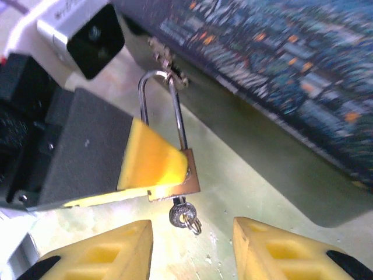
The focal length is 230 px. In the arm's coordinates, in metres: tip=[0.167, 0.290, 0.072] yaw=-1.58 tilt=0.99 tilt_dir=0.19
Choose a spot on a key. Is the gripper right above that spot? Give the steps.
Key: at (184, 214)
Going straight down, the gripper lands at: (220, 243)
Offset right in the image ~ -0.013 m
Offset up in the image ~ 0.013 m
Image right, in the arm's axes = (cos(yaw), sin(yaw)) = (cos(-1.58), sin(-1.58)) = (-0.009, -1.000)
Image up, in the arm's axes = (-sin(yaw), cos(yaw)) = (1.000, -0.009)
Move = offset right * image right + offset up * image up = -0.013 * (-0.009, -1.000) + 0.013 * (1.000, -0.009) = (0.013, 0.013) m
Target = tip + move = (0.167, 0.290) + (0.013, 0.013) = (0.180, 0.303) m
Distance to move = sqrt(0.013**2 + 0.013**2) = 0.018 m
Lined up (within 0.02 m)? 0.018 < 0.02, so yes
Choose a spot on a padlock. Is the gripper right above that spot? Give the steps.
Padlock: at (190, 175)
Going straight down, the gripper lands at: (220, 243)
Offset right in the image ~ -0.006 m
Offset up in the image ~ 0.032 m
Image right, in the arm's axes = (cos(yaw), sin(yaw)) = (cos(-1.58), sin(-1.58)) = (-0.009, -1.000)
Image up, in the arm's axes = (-sin(yaw), cos(yaw)) = (1.000, -0.009)
Move = offset right * image right + offset up * image up = -0.006 * (-0.009, -1.000) + 0.032 * (1.000, -0.009) = (0.032, 0.006) m
Target = tip + move = (0.167, 0.290) + (0.032, 0.006) = (0.199, 0.296) m
Distance to move = sqrt(0.032**2 + 0.006**2) = 0.033 m
Lined up (within 0.02 m)? 0.033 >= 0.02, so no
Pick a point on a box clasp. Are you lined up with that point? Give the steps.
Box clasp: at (169, 67)
Going straight down, the gripper lands at: (220, 243)
Offset right in the image ~ -0.009 m
Offset up in the image ~ 0.086 m
Image right, in the arm's axes = (cos(yaw), sin(yaw)) = (cos(-1.58), sin(-1.58)) = (-0.009, -1.000)
Image up, in the arm's axes = (-sin(yaw), cos(yaw)) = (1.000, -0.009)
Move = offset right * image right + offset up * image up = -0.009 * (-0.009, -1.000) + 0.086 * (1.000, -0.009) = (0.086, 0.008) m
Target = tip + move = (0.167, 0.290) + (0.086, 0.008) = (0.253, 0.298) m
Distance to move = sqrt(0.086**2 + 0.008**2) = 0.086 m
Lined up (within 0.02 m)? 0.086 >= 0.02, so no
